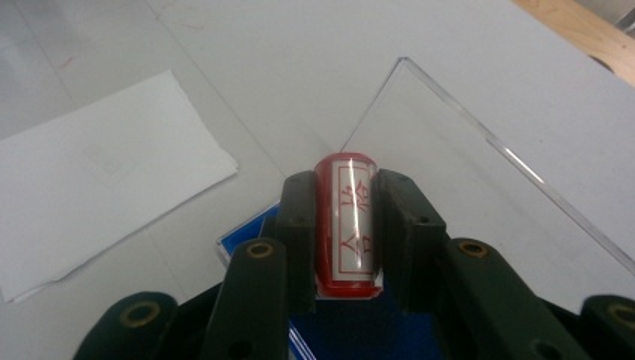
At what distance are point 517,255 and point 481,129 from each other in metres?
0.098

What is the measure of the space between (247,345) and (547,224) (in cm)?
24.5

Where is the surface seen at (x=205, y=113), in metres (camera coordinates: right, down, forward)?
(-0.083, -0.049, 0.243)

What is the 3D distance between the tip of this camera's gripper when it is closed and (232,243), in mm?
97

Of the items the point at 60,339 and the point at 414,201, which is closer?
the point at 414,201

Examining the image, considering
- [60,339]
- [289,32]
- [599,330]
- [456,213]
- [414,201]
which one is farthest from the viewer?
[289,32]

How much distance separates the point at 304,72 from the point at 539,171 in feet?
0.642

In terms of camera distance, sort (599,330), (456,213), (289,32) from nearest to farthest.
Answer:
(599,330), (456,213), (289,32)

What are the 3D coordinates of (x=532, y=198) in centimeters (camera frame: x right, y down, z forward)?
(15.3, 1.4, 23.0)

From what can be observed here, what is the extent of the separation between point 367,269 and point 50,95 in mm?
276

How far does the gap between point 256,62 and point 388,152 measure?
13.1 cm

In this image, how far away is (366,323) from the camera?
17.4cm

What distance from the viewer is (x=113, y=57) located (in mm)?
260

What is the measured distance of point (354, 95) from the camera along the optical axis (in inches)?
10.23

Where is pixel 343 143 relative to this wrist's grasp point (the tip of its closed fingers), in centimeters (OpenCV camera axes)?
(1.1, -3.3, 12.7)

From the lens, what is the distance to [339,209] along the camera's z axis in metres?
0.089

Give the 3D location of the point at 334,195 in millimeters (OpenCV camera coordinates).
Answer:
(5, 5, 91)

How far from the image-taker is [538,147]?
9.85 inches

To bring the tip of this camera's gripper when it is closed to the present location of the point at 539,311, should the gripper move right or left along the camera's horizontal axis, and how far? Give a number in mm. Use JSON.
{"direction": "right", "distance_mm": 26}

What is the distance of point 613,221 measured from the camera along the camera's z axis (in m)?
0.228

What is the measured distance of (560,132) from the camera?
25.9 cm

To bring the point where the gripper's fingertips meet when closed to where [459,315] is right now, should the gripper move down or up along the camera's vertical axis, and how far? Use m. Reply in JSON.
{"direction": "down", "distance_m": 0.019}

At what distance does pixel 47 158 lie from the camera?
217 millimetres

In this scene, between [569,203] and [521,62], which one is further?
[521,62]

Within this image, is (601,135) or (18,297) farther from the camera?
(601,135)

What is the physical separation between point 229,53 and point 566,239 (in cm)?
28.7

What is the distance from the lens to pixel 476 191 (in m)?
0.230
